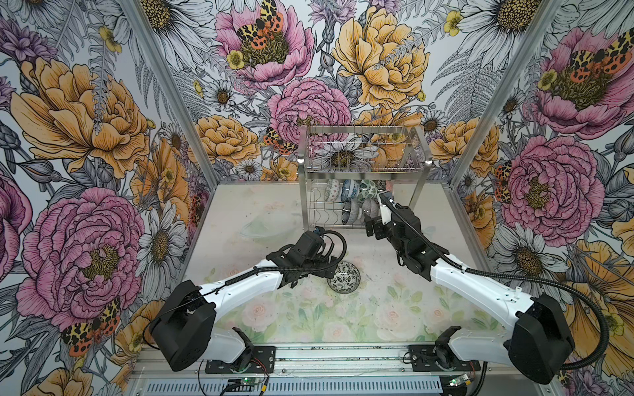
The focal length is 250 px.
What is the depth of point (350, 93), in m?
0.939
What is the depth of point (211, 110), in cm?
97.3
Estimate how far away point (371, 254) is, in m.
0.990
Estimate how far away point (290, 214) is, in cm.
110.0
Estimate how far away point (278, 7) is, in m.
0.740
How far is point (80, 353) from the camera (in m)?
0.579
